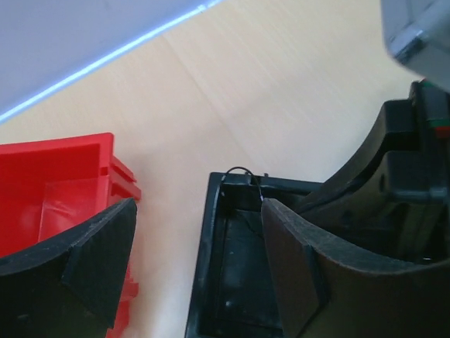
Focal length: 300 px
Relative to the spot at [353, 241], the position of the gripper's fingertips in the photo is higher.
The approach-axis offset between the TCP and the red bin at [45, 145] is 9.5 centimeters.
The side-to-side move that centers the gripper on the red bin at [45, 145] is 13.2 centimeters left.
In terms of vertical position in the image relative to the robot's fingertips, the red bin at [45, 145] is further up.
